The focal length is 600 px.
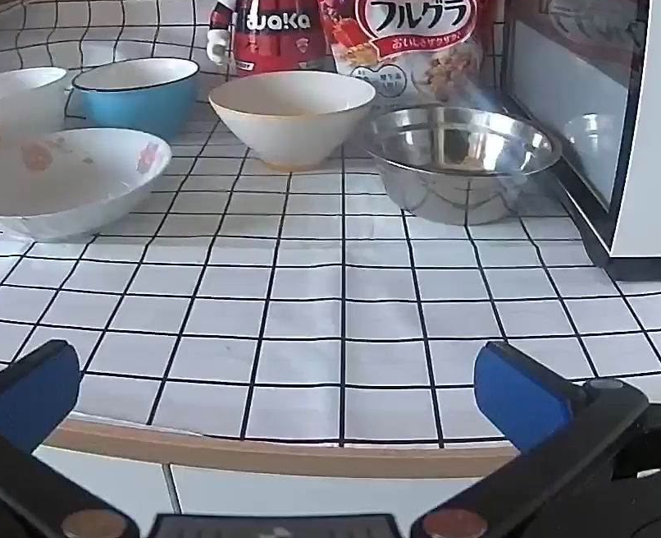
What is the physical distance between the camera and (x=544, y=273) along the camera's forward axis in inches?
16.27

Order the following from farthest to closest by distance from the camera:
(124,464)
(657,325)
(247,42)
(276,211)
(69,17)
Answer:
(69,17) → (247,42) → (276,211) → (657,325) → (124,464)

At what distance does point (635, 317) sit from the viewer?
14.40 inches

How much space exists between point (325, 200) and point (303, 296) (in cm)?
14.0

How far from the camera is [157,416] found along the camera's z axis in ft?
0.98

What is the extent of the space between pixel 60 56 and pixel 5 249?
0.38m

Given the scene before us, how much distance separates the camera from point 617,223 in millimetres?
371

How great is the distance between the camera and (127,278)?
406 millimetres

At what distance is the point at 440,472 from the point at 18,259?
1.097 feet

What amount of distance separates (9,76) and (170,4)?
0.22 m

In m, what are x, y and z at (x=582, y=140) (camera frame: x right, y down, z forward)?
(0.200, -0.096, 0.446)

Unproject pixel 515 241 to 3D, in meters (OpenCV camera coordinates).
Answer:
(0.141, -0.019, 0.453)

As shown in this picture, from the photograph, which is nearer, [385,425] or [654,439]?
[654,439]

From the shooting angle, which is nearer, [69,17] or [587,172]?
[587,172]

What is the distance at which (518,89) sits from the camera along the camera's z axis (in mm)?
629

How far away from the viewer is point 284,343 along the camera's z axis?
13.82 inches

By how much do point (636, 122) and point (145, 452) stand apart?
1.100 ft

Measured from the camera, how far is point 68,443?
29.1 centimetres

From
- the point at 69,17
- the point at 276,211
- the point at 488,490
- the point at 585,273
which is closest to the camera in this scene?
the point at 488,490

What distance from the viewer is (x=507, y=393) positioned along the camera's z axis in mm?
119

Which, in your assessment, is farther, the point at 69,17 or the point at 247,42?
the point at 69,17

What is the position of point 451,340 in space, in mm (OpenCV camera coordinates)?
(71, 42, 355)

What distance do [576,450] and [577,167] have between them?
0.44 metres
